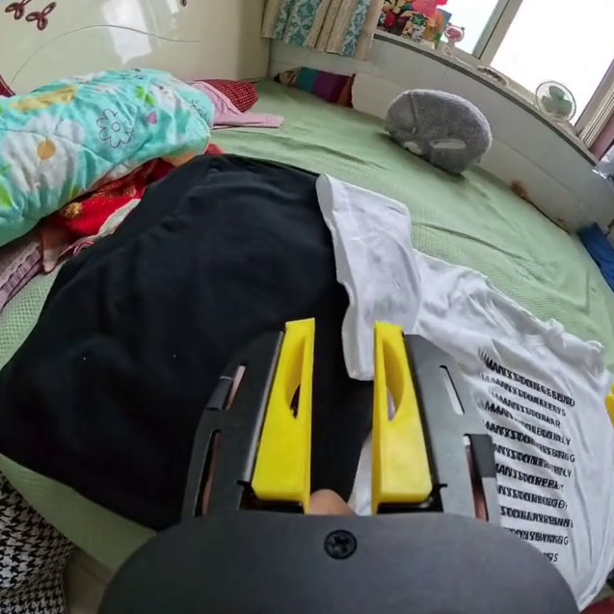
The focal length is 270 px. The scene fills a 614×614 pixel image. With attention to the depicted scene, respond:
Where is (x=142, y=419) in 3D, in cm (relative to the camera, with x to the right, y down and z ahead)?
(-13.3, 8.3, 18.2)

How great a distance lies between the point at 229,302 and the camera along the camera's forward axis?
0.248 metres

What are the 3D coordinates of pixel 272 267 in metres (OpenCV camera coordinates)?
(-0.036, -0.041, 0.279)

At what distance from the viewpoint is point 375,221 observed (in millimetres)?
358

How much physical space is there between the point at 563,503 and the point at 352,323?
51.8cm

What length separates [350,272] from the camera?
10.91 inches

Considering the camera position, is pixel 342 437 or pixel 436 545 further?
pixel 342 437

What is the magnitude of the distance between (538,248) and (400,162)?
27.97 inches

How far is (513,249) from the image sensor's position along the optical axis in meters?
0.793

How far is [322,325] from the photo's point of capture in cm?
27.4

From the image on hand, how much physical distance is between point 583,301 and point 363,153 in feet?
3.489

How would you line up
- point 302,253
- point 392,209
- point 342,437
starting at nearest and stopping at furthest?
point 342,437, point 302,253, point 392,209

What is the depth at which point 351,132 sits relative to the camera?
1151mm

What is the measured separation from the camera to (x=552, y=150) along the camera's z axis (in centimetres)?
116.2

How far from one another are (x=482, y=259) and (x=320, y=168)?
1.812 feet

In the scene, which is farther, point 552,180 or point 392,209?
point 552,180

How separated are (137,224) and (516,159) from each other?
208.2 centimetres

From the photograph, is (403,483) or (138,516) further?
(138,516)

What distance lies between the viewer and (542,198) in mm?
1370

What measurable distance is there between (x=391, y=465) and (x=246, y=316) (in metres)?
0.205

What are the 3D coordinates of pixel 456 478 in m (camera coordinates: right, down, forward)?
(0.039, 0.045, 0.055)

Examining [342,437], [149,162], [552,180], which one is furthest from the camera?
[552,180]

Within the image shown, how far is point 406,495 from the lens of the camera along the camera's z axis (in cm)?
5.5
